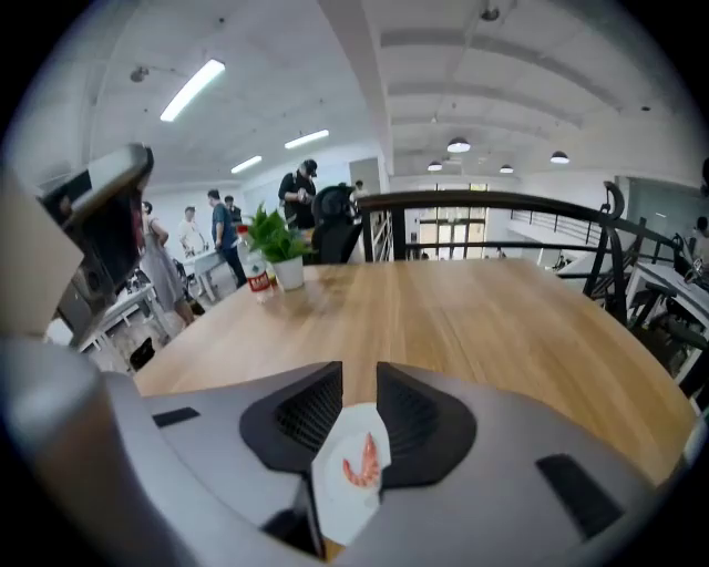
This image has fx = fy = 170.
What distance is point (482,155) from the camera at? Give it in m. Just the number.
4.85
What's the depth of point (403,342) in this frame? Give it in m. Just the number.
0.31
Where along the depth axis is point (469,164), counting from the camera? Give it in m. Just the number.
5.35
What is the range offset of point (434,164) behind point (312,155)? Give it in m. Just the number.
0.75
